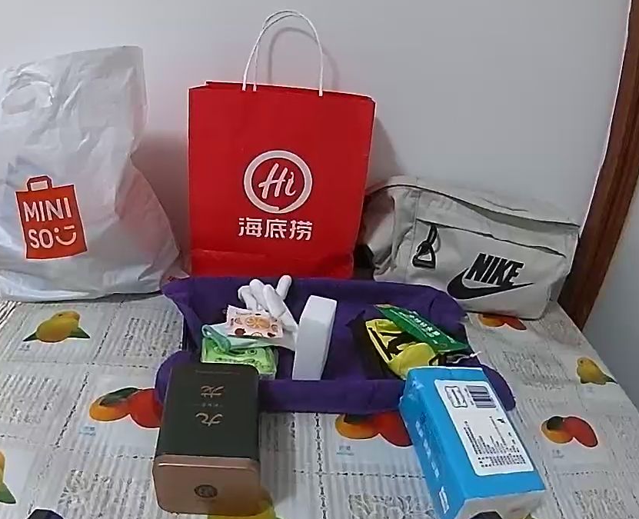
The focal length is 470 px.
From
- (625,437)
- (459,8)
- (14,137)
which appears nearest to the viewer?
(14,137)

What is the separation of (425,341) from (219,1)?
1.764 ft

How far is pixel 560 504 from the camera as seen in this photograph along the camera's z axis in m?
0.387

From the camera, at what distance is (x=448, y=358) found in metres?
0.510

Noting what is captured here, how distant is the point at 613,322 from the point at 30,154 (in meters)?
0.972

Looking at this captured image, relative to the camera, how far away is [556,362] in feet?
2.033

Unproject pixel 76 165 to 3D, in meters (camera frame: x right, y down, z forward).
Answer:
(-0.264, -0.119, 0.478)

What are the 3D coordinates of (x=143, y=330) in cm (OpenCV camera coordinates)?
(-21.2, 8.0, 53.8)

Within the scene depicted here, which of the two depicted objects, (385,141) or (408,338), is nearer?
(408,338)

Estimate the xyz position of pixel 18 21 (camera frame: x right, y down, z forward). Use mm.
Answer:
(-422, -397, 547)

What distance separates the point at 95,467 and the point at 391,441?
0.281 m

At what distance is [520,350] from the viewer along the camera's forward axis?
63.0 centimetres

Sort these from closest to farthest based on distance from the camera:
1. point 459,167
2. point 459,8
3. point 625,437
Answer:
point 625,437 → point 459,8 → point 459,167

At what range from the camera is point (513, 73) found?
70.3 cm

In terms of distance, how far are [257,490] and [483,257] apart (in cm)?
47.5

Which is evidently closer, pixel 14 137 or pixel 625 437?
pixel 14 137

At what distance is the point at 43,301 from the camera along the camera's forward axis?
56.0 centimetres

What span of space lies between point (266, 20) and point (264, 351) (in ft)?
1.536

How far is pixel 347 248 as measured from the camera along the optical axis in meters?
0.654

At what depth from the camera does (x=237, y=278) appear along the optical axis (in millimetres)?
608

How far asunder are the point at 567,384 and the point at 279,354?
39.9cm

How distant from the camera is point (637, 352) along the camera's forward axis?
0.709 m

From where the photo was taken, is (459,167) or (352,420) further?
(459,167)
